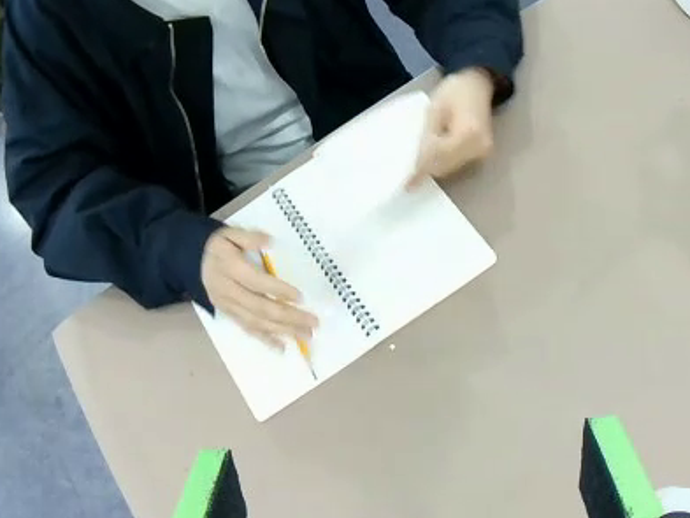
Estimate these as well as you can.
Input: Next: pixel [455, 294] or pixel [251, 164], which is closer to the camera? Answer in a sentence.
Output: Pixel [455, 294] is closest.
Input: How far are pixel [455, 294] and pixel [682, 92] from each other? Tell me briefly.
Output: Straight line: 0.349 metres.
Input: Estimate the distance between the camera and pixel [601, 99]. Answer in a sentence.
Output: Its depth is about 0.640 metres.
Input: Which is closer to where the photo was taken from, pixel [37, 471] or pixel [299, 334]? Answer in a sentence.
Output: Pretty sure it's pixel [299, 334].
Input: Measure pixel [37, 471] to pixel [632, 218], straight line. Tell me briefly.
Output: About 1.626 metres.
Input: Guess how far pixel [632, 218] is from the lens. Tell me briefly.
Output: Around 0.589 metres.
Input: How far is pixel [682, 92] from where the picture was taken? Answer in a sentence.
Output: I'd estimate 0.624 metres.
